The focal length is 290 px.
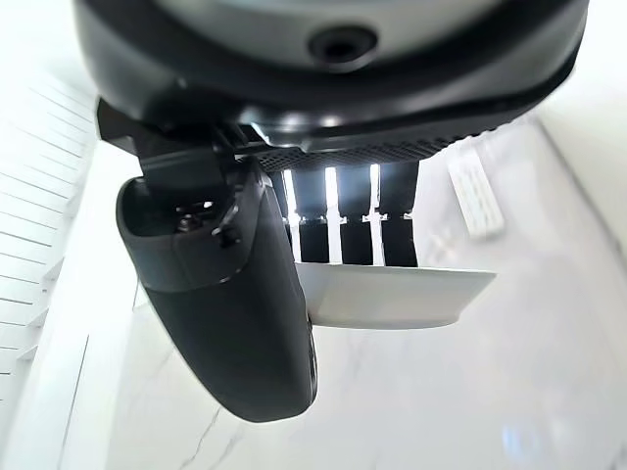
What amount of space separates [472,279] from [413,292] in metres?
0.027

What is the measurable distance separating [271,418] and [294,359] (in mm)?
28

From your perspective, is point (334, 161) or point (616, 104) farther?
point (616, 104)

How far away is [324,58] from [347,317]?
0.267 feet

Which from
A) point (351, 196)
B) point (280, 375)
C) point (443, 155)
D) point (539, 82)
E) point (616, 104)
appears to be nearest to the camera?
point (539, 82)

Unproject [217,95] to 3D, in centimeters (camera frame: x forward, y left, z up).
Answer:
(4.6, 1.5, 2.3)

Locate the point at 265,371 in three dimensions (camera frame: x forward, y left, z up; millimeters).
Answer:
(69, 11, -29)

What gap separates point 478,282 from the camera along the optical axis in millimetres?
121

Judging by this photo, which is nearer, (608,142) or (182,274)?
(182,274)

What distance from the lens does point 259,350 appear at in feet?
0.213

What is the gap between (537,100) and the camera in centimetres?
5.2

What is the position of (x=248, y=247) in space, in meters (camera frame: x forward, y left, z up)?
(0.055, 0.012, 0.000)

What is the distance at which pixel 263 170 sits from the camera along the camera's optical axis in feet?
0.214

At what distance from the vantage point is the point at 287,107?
0.153 feet

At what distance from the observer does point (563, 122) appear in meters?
0.502

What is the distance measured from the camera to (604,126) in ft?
1.285

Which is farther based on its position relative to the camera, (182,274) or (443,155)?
(443,155)

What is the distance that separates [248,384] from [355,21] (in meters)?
0.074

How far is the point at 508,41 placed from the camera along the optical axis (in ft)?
0.135

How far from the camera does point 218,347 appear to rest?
0.063 m

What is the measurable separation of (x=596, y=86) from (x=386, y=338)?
0.494 m

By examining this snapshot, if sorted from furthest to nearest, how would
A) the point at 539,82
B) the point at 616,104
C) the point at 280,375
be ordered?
the point at 616,104 > the point at 280,375 > the point at 539,82
